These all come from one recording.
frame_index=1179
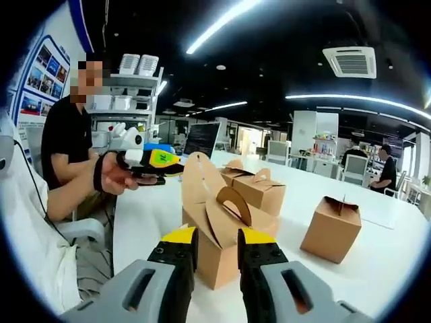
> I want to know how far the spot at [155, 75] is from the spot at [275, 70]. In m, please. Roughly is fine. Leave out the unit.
3.0
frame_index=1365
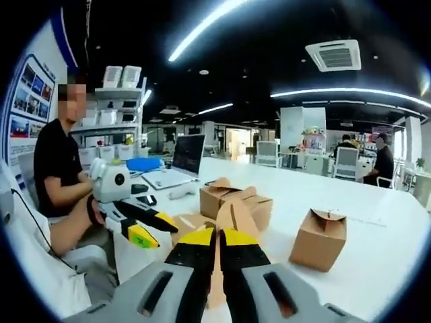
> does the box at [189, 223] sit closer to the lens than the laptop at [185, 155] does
Yep.
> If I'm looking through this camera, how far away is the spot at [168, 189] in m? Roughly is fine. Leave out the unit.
0.6
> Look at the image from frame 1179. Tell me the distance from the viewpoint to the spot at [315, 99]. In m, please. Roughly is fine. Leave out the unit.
3.5
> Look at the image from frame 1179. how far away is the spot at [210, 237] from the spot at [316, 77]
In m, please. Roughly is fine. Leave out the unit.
3.7
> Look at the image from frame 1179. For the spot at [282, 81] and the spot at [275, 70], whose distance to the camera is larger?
spot at [282, 81]
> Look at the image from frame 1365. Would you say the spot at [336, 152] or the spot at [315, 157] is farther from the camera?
spot at [315, 157]
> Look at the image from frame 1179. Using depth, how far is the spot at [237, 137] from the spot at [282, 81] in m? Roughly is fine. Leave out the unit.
2.9
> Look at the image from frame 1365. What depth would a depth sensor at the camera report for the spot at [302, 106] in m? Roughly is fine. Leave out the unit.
4.4
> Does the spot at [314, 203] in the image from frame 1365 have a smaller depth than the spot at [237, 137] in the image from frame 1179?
Yep.
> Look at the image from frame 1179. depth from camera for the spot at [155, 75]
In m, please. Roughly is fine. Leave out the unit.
3.0
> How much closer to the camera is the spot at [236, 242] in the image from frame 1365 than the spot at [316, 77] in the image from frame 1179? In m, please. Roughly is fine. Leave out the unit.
2.1
